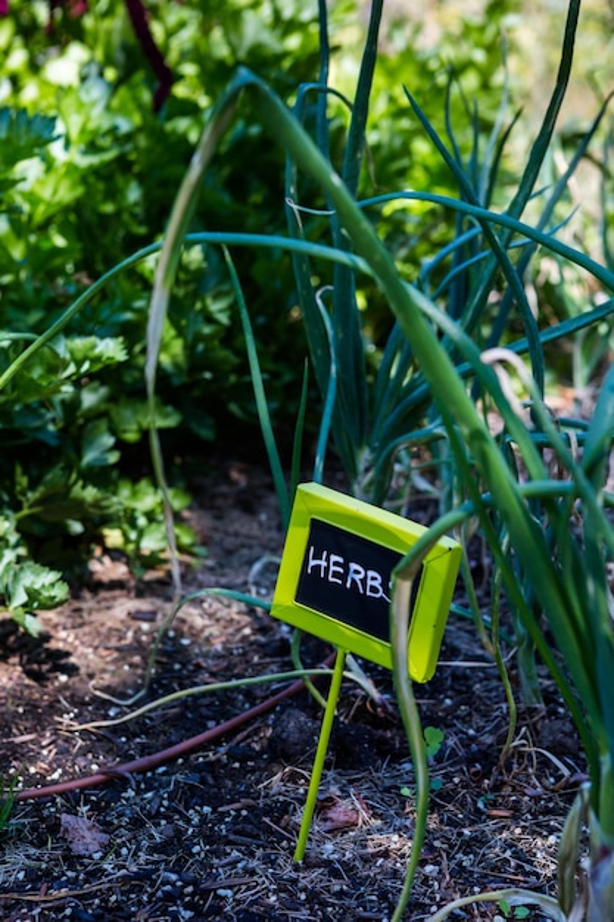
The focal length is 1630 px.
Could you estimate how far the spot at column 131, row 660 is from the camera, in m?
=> Roughly 1.185 m.
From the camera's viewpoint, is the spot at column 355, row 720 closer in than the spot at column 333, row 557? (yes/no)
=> No.
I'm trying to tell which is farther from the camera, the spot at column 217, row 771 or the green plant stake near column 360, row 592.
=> The spot at column 217, row 771.
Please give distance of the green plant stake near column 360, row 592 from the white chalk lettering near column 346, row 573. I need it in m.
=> Roughly 0.014 m.
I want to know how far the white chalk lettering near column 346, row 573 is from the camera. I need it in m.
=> Roughly 0.907 m.
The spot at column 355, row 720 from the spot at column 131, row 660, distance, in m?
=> Roughly 0.182 m.
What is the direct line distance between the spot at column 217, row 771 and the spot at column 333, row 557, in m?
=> Roughly 0.215 m.
